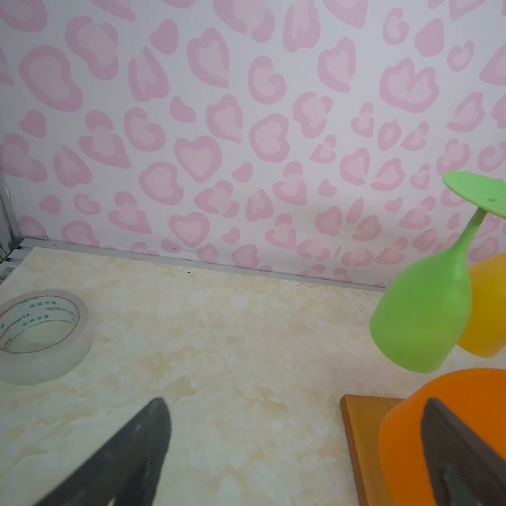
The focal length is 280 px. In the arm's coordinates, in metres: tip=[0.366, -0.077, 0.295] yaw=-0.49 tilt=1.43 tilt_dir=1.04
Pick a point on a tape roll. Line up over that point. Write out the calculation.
Tape roll: pixel (34, 341)
Going straight down, the gripper lands: below the image
Error right in the image ~ -0.259 m
Error up in the image ~ 0.196 m
Image right, in the arm's axes = (cos(yaw), sin(yaw)) = (cos(-0.49), sin(-0.49)) = (0.882, -0.471)
Image up, in the arm's axes = (-sin(yaw), cos(yaw)) = (0.471, 0.882)
Move = error right * image right + error up * image up = -0.259 * (0.882, -0.471) + 0.196 * (0.471, 0.882) = (-0.136, 0.295) m
Goal = tip + move = (0.366, -0.077) + (-0.136, 0.295) = (0.230, 0.218) m
Length of the move = sqrt((-0.136)**2 + 0.295**2) = 0.325 m
Lined up to begin with (within 0.02 m)? 0.325 >= 0.02, so no
